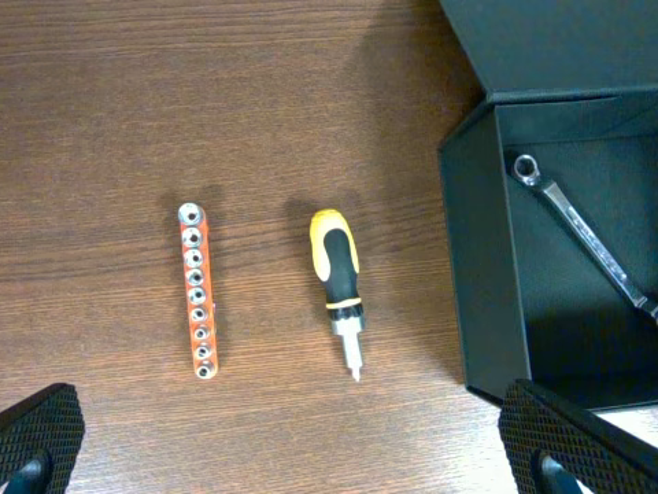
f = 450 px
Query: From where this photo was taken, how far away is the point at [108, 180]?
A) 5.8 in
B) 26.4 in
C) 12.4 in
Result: C)
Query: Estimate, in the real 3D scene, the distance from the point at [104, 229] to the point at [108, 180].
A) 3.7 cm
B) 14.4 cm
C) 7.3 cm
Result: A)
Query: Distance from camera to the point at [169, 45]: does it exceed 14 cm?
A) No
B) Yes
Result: B)
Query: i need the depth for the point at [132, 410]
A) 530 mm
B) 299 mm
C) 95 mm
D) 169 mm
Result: B)
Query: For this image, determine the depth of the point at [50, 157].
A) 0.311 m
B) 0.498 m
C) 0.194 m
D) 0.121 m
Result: A)
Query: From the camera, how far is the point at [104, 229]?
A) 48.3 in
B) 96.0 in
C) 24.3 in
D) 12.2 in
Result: D)
